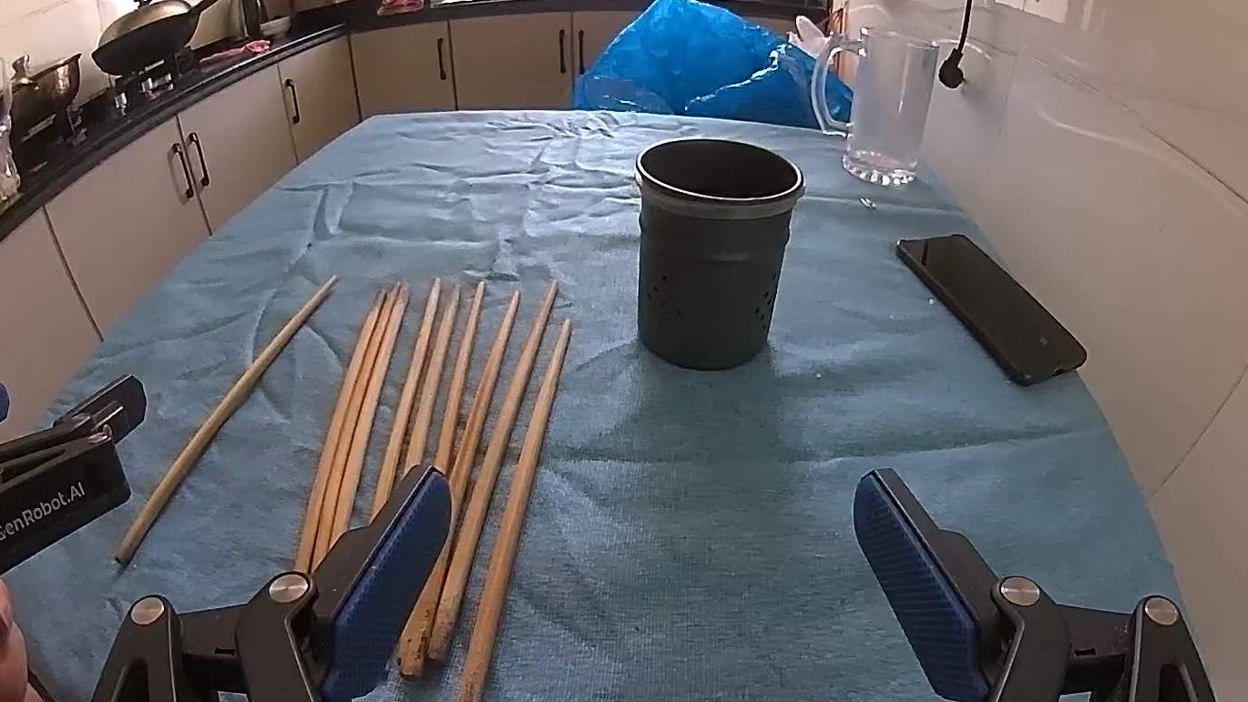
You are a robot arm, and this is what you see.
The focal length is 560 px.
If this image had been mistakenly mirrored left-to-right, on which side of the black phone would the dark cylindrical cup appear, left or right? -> right
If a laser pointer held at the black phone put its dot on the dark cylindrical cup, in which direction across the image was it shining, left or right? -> left
